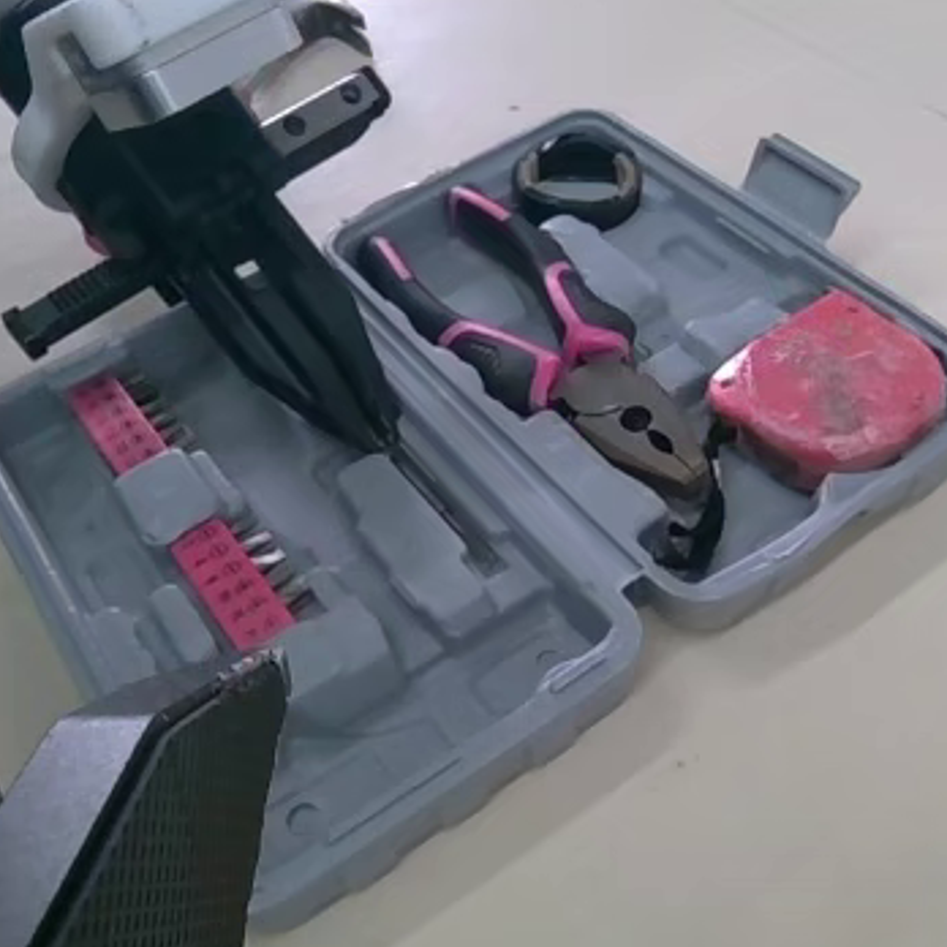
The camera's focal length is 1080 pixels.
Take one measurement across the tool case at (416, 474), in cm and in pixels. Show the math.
Physical size ≈ 25.8 cm
Edge pixels: (100, 693), (848, 177)
Size in the image = √((848 − 100)² + (693 − 177)²) = 909 px
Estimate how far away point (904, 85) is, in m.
0.428
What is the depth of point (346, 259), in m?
0.364
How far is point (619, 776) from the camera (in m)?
0.256
